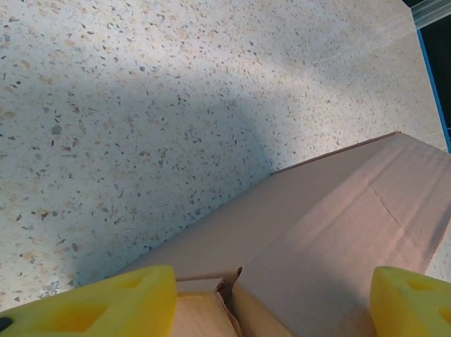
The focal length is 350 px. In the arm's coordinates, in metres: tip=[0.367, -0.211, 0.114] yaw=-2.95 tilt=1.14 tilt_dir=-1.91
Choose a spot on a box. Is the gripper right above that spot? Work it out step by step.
Box: at (339, 219)
Going straight down, the gripper lands at: (272, 284)
Error right in the picture ≈ 0.028 m
Error up in the picture ≈ 0.021 m
Picture right, in the arm's axes = (cos(yaw), sin(yaw)) = (cos(-2.95), sin(-2.95)) = (-0.982, -0.190)
Picture up, in the arm's axes = (-sin(yaw), cos(yaw)) = (0.190, -0.982)
Move = error right · picture right + error up · picture up = 0.028 · (-0.982, -0.190) + 0.021 · (0.190, -0.982) = (-0.024, -0.026) m
Target = tip + move = (0.367, -0.211) + (-0.024, -0.026) = (0.343, -0.237) m
Distance to move = √((-0.024)² + (-0.026)²) = 0.035 m
Lined up (within 0.02 m)? 0.035 ≥ 0.02, so no
